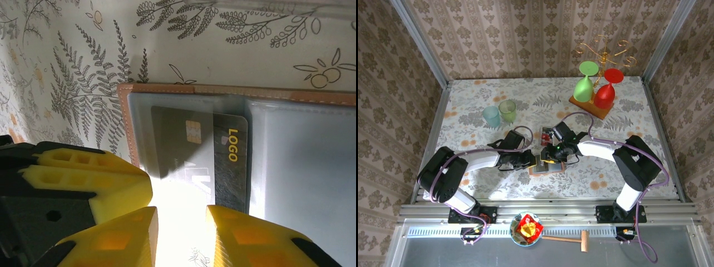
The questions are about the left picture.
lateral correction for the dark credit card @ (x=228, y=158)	right
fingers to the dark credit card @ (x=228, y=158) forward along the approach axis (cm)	1.8
